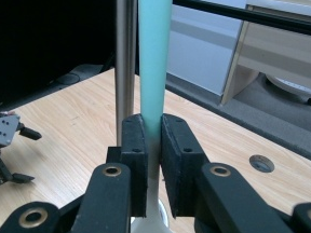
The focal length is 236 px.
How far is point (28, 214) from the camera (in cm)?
5.5
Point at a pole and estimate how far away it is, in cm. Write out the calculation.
Position in the image: (125, 58)
Endpoints: (114, 67), (134, 68)
Span in pixels = sqrt((134 - 114)^2 + (68 - 67)^2) = 20 px
True span ≈ 1.8 cm
Distance = focal length * true span / span in pixels = 236 * 1.8 / 20 = 21.2 cm
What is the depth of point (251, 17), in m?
1.066
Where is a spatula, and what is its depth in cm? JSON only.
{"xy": [153, 70], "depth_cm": 8.4}
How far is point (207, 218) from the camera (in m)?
0.069
